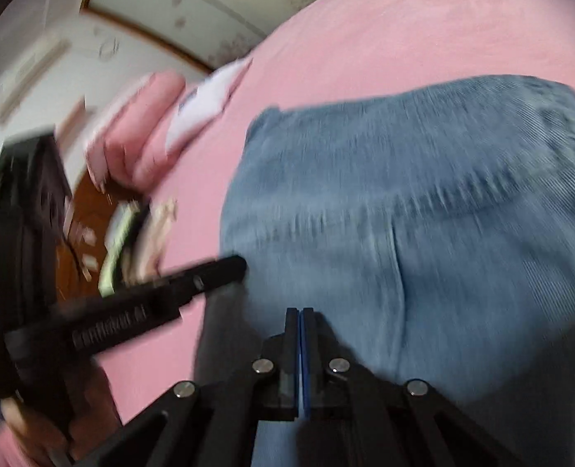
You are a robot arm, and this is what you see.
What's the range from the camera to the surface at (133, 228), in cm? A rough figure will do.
approximately 52 cm

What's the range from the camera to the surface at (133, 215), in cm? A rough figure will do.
approximately 53 cm

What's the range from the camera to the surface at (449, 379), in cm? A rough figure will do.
approximately 6 cm

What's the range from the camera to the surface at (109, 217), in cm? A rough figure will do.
approximately 121 cm

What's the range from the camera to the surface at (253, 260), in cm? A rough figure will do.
approximately 16 cm

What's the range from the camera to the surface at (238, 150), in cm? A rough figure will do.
approximately 38 cm

